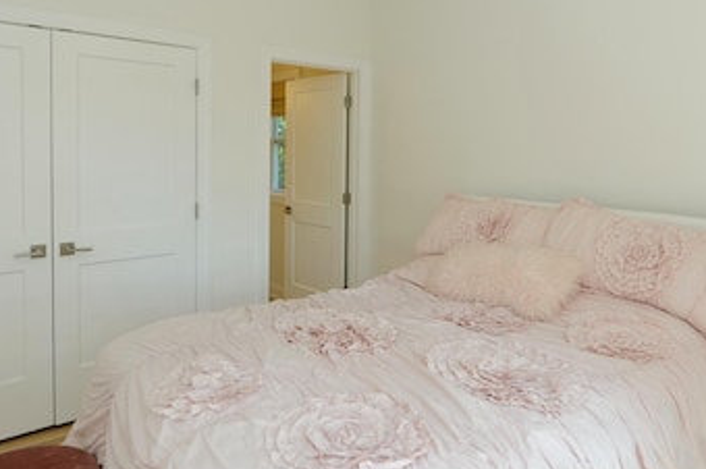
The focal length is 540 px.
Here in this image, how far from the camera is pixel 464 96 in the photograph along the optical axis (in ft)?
10.6

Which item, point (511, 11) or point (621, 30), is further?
point (511, 11)

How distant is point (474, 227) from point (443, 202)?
20.2 inches

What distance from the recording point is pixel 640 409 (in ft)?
4.92

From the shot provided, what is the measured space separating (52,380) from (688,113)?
10.9ft

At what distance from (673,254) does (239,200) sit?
7.66 ft

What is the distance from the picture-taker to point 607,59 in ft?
8.30

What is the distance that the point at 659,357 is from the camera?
5.63 feet

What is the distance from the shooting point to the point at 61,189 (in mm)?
2721

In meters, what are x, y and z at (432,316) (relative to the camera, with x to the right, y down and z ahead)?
(0.31, 0.30, 2.14)

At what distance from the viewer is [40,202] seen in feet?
8.76

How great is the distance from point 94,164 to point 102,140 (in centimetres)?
14

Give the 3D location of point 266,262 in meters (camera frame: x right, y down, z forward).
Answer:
(-0.55, 0.16, 3.53)

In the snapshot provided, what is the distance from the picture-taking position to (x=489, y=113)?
10.2ft

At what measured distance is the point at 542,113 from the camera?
2.84m

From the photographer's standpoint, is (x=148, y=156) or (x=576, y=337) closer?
(x=576, y=337)

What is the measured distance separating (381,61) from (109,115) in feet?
6.13

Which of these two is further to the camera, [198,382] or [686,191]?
[686,191]

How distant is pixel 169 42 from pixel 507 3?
193 centimetres

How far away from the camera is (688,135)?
2314 millimetres

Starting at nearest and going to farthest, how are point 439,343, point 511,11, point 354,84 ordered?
point 439,343, point 511,11, point 354,84

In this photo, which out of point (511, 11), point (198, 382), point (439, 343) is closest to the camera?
point (198, 382)

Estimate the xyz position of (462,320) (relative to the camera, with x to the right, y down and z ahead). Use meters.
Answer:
(0.41, 0.31, 2.06)
